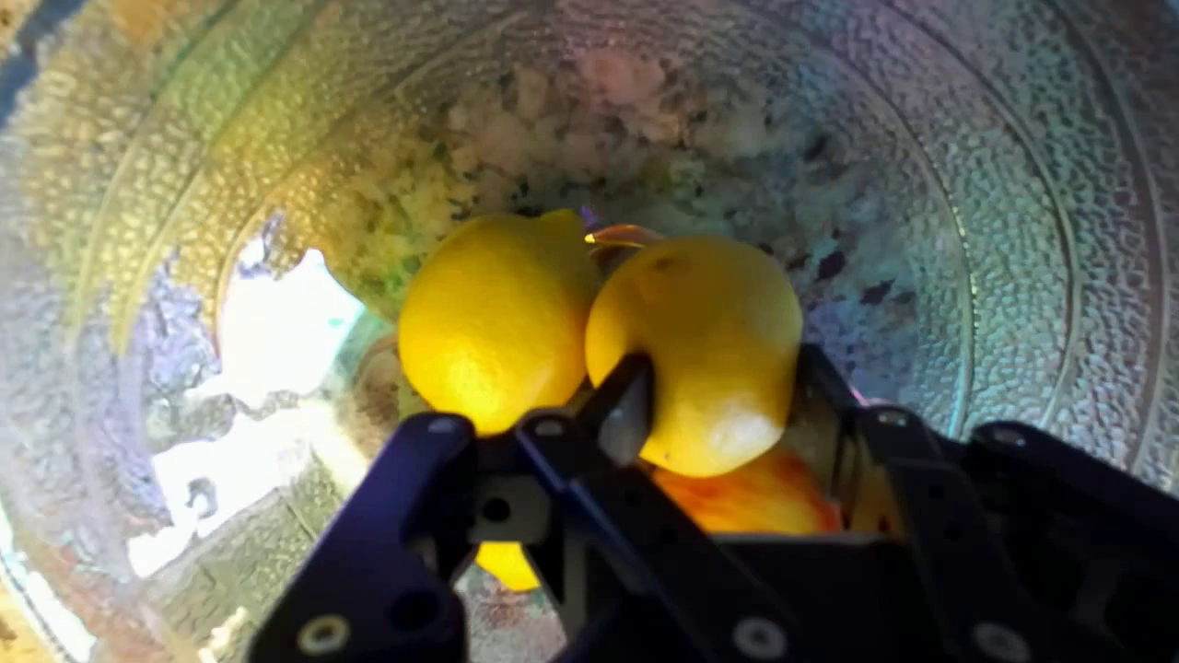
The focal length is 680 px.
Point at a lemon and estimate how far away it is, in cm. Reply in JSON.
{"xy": [697, 302], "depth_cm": 15.2}
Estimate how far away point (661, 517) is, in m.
0.092
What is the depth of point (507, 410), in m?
0.171
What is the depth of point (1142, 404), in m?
0.183
